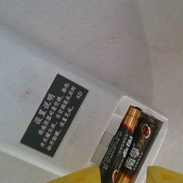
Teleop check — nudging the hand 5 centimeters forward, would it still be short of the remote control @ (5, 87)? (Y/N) N
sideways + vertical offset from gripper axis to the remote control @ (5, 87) The move is 5.5 centimeters to the left and 3.3 centimeters up.
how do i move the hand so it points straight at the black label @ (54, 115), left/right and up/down Move the gripper 3.3 centimeters to the left and 1.9 centimeters up.
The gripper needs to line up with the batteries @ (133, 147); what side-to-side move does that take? Best guess: 0.5 centimeters to the right.
